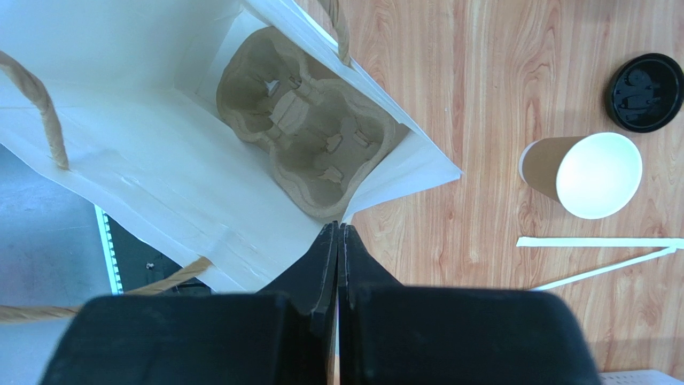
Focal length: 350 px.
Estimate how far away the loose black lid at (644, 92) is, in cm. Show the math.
Physical size ≈ 9.0 cm
Opposite edges: (644, 54), (644, 132)
Size in pixels = 132 − 54 = 78 px
Distance = focal length × physical size ÷ size in pixels = 350 × 9.0 ÷ 78 = 40.4 cm
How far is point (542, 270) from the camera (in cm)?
46.6
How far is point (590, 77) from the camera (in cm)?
41.4
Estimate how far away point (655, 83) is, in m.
0.415
